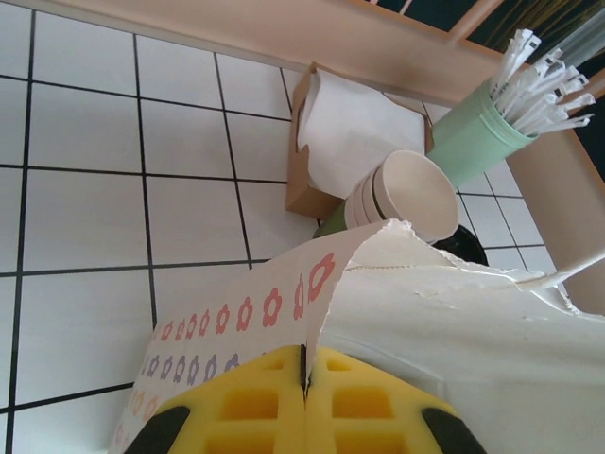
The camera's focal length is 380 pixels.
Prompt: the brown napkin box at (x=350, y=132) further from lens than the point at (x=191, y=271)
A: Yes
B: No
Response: A

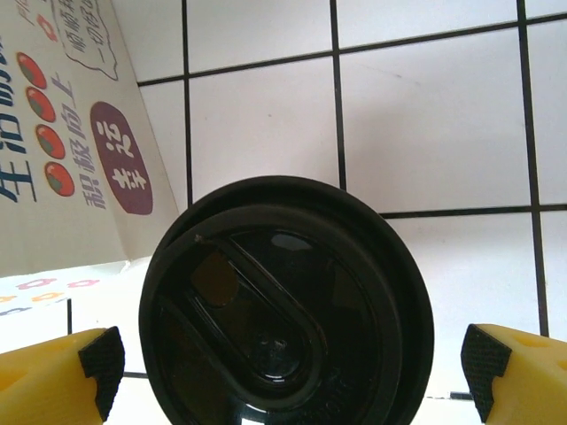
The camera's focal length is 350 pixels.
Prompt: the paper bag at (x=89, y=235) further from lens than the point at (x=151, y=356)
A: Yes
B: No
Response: A

